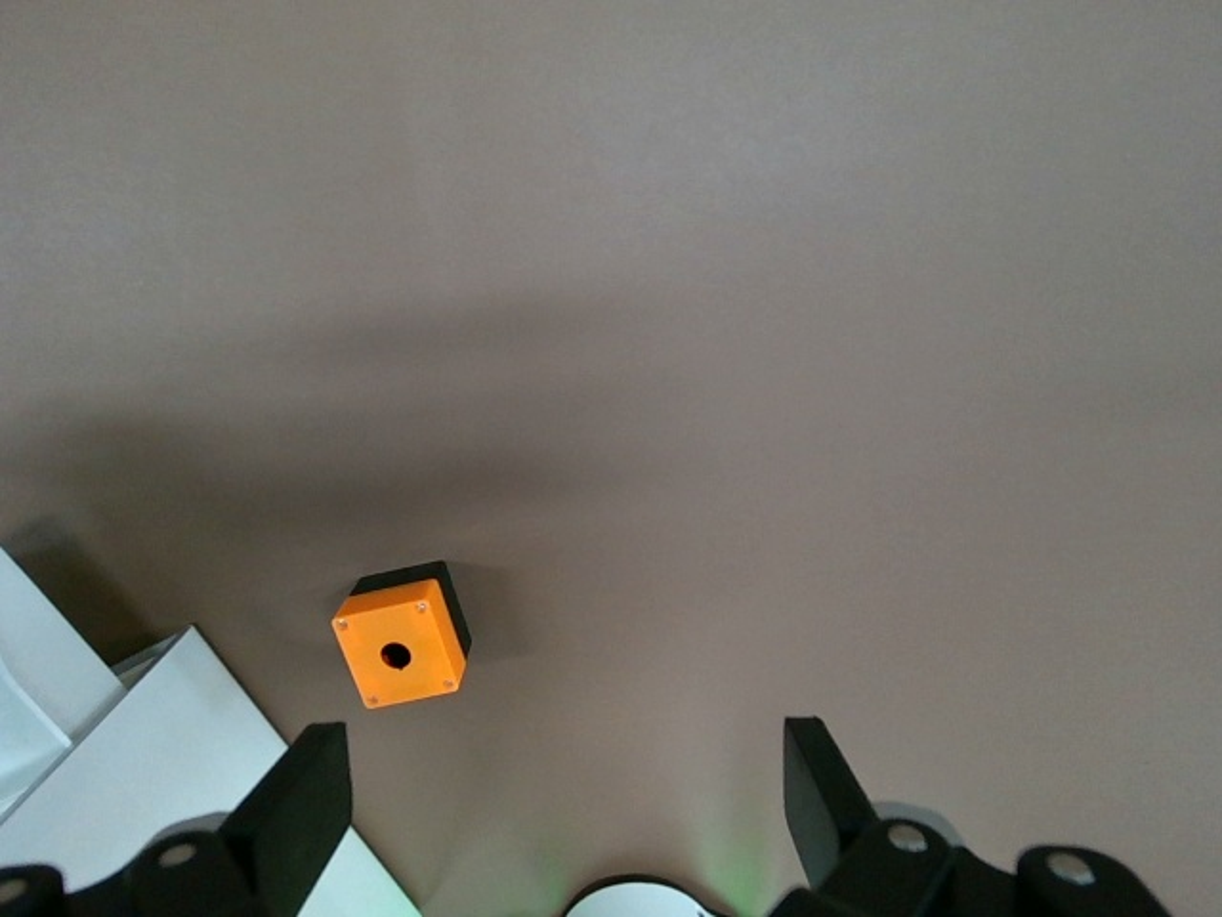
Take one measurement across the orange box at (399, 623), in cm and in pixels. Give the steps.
Actual span ≈ 9.5 cm
Edge pixels: (387, 574), (418, 698)
Span in the image = √((418 - 387)² + (698 - 574)²) = 128 px
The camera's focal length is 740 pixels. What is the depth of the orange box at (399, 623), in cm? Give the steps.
Distance = focal length × actual span / span in the image = 740 × 9.5 / 128 = 54.9 cm
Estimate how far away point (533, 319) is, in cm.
51.3
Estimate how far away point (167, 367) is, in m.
0.521
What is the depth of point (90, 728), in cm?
46.3
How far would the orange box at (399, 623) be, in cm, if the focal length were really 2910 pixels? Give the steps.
Distance = focal length × actual span / span in the image = 2910 × 9.5 / 128 = 216.0 cm
